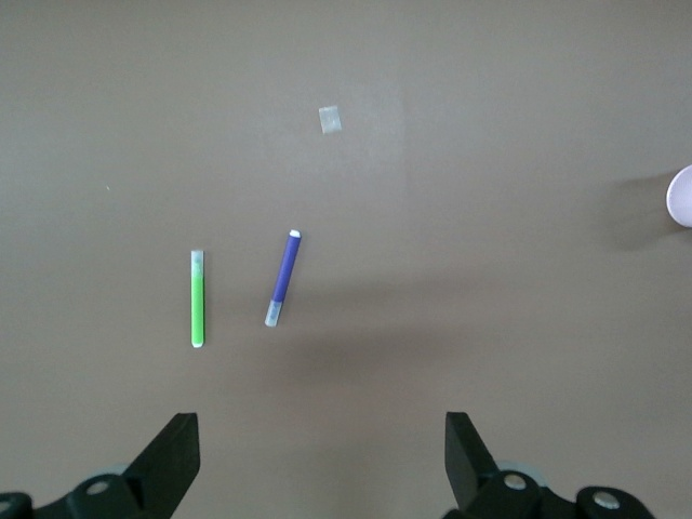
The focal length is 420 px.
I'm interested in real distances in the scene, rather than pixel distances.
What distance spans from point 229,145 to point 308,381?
332 millimetres

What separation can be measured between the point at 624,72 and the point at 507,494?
22.96 inches

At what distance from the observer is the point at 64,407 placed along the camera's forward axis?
1.956 ft

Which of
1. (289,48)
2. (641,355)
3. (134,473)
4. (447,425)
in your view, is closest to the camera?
(134,473)

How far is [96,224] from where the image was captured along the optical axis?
21.65 inches

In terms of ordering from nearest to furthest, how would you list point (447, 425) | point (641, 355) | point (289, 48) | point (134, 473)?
1. point (134, 473)
2. point (447, 425)
3. point (289, 48)
4. point (641, 355)

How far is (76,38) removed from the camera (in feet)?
1.67

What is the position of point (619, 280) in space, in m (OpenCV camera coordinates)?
(0.360, 0.022, 0.555)

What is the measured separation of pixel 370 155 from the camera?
0.53m

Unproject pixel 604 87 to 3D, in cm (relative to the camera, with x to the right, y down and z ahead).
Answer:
(31.5, -21.8, 51.2)

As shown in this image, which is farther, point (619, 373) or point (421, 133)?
point (619, 373)

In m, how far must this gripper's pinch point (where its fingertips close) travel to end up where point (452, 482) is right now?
0.05

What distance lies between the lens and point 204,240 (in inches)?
21.69

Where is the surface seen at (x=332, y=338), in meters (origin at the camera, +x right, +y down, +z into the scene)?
(-0.023, 0.102, 0.574)

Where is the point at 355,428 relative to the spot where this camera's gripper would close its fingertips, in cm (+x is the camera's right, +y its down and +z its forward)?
(1.9, 17.2, 43.0)

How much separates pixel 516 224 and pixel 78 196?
573mm

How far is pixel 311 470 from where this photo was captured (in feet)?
1.99

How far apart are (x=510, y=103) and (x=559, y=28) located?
10.1cm

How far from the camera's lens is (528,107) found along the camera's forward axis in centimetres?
51.7

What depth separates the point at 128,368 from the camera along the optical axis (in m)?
0.58

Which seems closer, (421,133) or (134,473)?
(134,473)

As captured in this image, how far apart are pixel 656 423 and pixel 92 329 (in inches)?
31.61

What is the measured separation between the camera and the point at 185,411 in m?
0.59

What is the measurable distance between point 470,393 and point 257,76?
0.50 metres

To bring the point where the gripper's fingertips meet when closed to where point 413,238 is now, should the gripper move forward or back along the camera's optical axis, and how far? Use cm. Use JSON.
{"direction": "forward", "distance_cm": 38.4}

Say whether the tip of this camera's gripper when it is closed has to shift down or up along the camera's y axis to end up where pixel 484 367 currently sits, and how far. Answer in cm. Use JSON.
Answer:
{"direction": "down", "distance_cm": 8.0}
